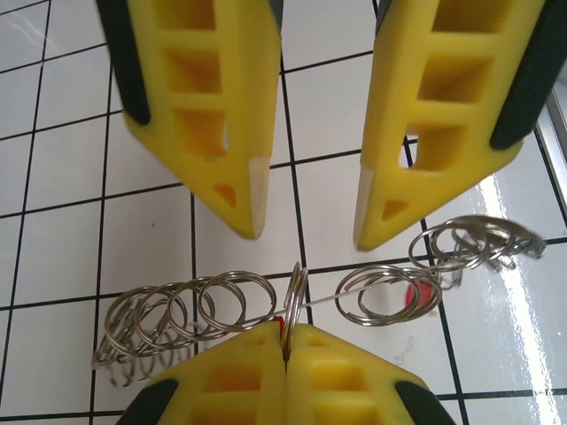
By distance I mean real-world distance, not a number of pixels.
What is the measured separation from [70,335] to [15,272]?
100 millimetres

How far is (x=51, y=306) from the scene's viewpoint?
0.34 m

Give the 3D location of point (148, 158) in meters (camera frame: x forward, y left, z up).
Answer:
(0.358, 0.137, 0.057)

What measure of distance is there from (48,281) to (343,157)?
313 mm

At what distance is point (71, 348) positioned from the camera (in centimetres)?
32.2

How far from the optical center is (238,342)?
80mm

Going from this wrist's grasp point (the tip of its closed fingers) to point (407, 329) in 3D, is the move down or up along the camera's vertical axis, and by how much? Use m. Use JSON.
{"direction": "down", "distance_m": 0.053}

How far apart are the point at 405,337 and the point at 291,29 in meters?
0.31

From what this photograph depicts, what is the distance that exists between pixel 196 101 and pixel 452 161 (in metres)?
0.05

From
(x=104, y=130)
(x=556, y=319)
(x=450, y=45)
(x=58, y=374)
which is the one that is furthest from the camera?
(x=104, y=130)

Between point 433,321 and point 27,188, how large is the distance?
0.43m

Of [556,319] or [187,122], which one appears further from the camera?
[556,319]

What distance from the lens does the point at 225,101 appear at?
0.07m

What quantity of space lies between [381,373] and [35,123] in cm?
48.3

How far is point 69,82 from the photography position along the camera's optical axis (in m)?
0.41

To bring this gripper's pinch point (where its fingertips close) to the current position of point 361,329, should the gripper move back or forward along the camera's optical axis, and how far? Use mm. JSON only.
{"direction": "forward", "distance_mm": 176}

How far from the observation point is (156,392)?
0.06 m

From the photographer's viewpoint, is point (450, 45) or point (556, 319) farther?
point (556, 319)

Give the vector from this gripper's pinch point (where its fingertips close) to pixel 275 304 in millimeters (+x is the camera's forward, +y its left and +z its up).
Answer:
(189, 6, -38)

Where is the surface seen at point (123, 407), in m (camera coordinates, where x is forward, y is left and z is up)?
(0.296, 0.135, -0.165)

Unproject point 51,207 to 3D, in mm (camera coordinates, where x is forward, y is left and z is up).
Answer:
(371, 246, 7)

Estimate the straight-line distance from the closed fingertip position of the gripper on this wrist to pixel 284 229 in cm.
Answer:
21.3

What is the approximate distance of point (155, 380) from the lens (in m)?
0.07

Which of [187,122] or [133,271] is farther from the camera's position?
[133,271]

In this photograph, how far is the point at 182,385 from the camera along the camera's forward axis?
0.06 meters

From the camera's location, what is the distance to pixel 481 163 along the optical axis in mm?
66

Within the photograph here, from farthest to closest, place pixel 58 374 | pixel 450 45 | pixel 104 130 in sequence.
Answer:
pixel 104 130, pixel 58 374, pixel 450 45
